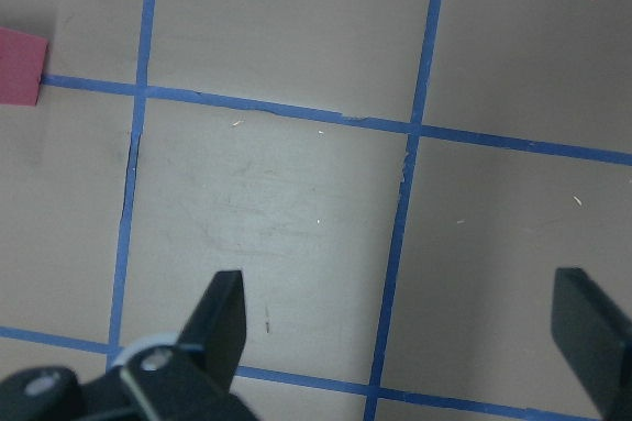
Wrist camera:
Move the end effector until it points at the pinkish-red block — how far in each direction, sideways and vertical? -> Just 29.3 centimetres to the left and 6.8 centimetres up.
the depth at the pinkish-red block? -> Close to 41.8 centimetres.
